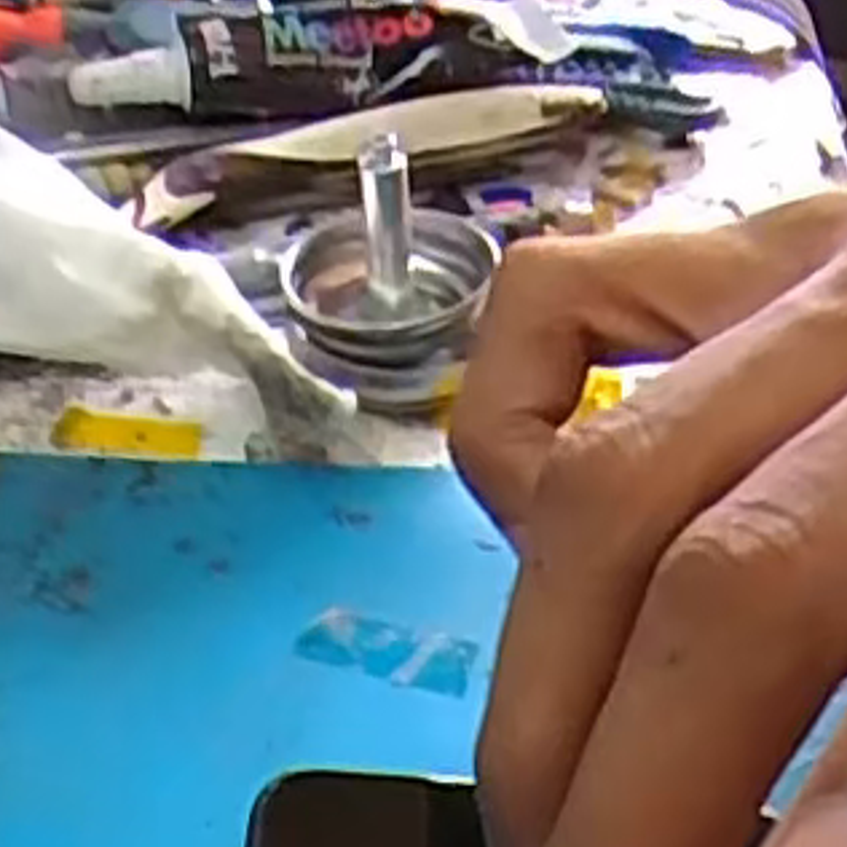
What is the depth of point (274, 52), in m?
0.33
